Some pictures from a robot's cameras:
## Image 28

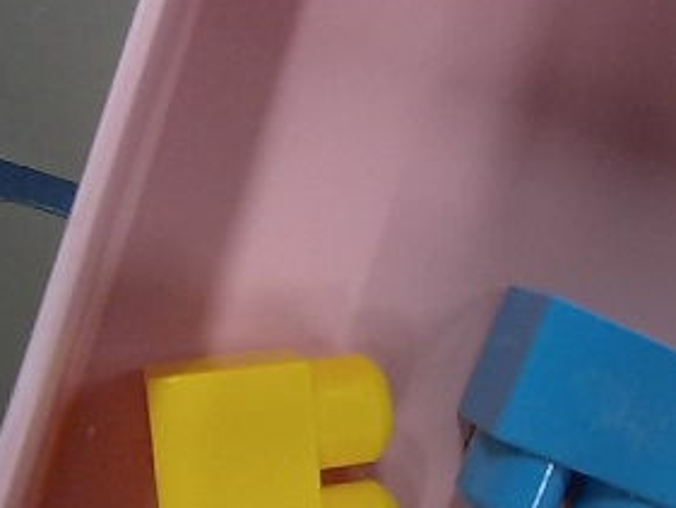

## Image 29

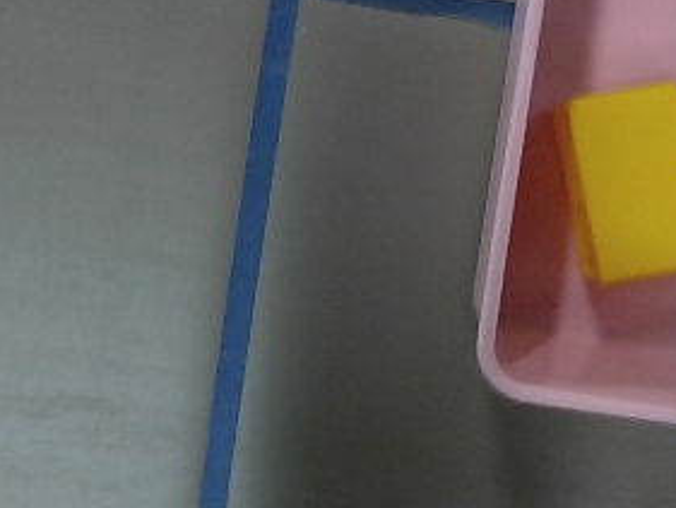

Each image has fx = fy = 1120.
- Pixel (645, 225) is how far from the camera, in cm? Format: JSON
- {"result_cm": 36.1}
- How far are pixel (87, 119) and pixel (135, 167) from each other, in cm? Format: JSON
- {"result_cm": 2.4}
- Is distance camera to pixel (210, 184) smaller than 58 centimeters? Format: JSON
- {"result": true}
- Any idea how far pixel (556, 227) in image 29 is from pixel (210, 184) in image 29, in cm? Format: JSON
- {"result_cm": 12.4}
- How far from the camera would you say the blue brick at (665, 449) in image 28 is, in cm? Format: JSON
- {"result_cm": 27.9}
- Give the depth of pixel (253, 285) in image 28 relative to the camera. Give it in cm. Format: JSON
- {"result_cm": 29.2}
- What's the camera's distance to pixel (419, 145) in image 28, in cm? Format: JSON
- {"result_cm": 30.0}
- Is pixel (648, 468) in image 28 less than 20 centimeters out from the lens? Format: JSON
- {"result": false}
